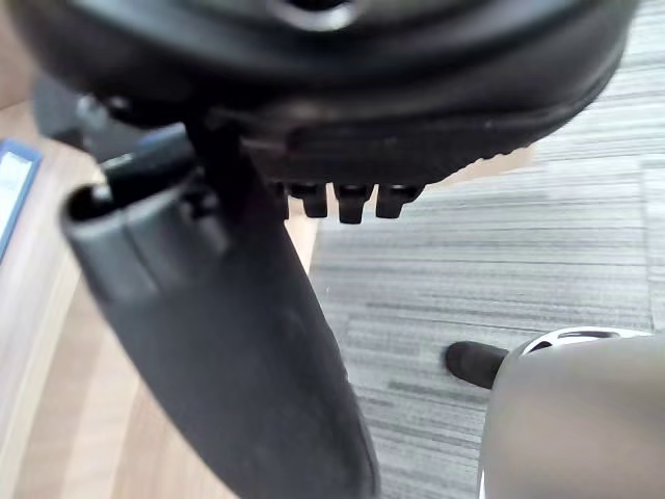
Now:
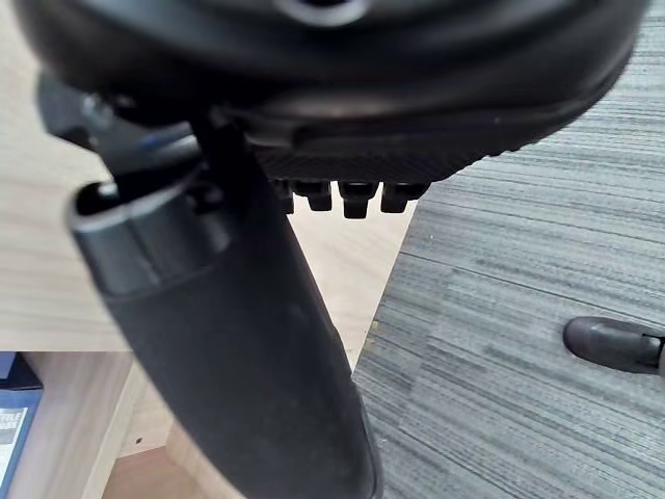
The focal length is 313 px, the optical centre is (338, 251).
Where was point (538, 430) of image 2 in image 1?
[446, 451]
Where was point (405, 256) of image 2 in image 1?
hidden
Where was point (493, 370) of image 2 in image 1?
[399, 403]
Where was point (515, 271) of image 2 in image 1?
[397, 307]
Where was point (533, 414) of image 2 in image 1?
[439, 436]
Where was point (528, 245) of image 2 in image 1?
[402, 282]
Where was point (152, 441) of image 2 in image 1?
out of view
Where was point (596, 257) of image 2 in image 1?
[453, 282]
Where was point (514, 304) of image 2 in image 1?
[403, 336]
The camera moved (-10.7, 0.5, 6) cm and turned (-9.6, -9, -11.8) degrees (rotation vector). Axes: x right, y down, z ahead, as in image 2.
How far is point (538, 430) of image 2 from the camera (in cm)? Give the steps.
Match in image 1: (446, 451)
Lens distortion: small
Corrected for the turn = (446, 451) rotated by (9.6, 9, 11.8) degrees = (453, 414)
Parallax in x = 453 - 538 = -85 px
Pixels from centre = 453 - 338 = 115 px
Depth = (focal length * move right - pixels from centre * move ahead) / parallax = (313 * (-10.7) - 115 * 6) / (-85) = (-3349.1 - 690) / (-85) = -4039.1 / (-85) = 47.5 cm
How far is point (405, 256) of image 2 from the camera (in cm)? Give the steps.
Match in image 1: hidden, so can't triangulate
Estimated depth: about 64.5 cm
